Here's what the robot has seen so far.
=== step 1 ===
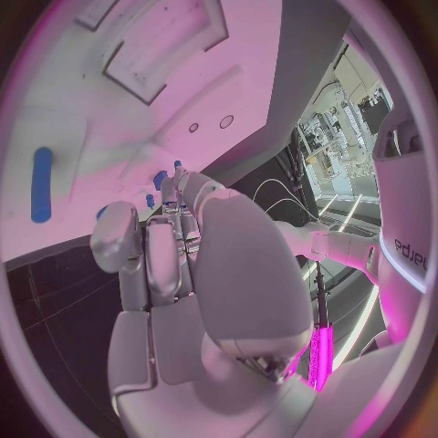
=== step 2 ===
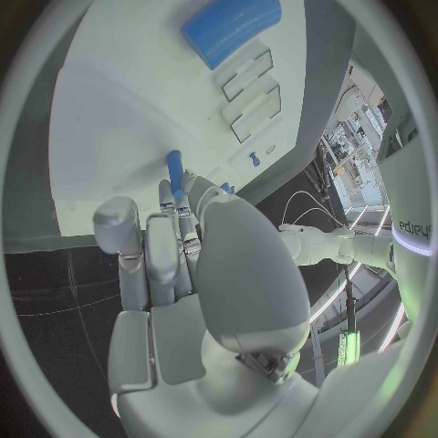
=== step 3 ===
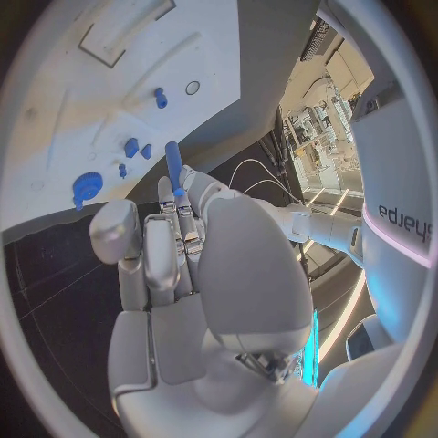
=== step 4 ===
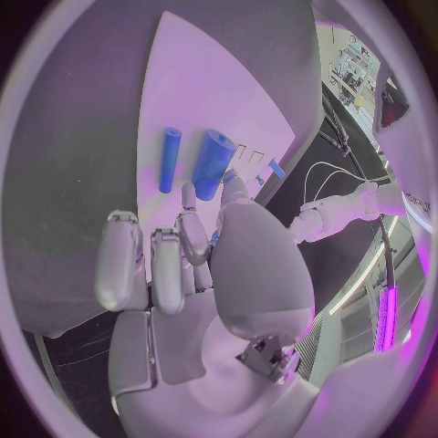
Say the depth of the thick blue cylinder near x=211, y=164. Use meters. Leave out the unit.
0.117
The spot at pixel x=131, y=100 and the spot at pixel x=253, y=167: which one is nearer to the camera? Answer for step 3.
spot at pixel x=131, y=100
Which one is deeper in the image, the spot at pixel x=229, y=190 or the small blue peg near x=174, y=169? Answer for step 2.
spot at pixel x=229, y=190
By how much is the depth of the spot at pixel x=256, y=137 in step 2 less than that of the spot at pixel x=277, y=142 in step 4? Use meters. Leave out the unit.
0.060
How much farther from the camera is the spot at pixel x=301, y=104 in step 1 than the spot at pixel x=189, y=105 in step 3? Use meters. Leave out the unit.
0.029
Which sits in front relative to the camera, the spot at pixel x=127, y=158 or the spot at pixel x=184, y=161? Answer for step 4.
spot at pixel x=127, y=158
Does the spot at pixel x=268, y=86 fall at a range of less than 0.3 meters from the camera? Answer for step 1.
Yes.
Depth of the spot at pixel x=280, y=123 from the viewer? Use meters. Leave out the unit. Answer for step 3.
0.527
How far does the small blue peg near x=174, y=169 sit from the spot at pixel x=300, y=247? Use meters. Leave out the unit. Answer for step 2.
0.371
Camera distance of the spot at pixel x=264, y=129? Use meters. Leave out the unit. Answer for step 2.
0.168
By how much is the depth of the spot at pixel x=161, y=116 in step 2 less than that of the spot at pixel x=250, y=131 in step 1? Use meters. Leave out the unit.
0.130
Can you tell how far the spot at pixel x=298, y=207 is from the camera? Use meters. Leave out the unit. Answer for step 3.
0.397
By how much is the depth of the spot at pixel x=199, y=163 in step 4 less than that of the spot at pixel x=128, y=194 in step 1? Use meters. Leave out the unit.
0.058
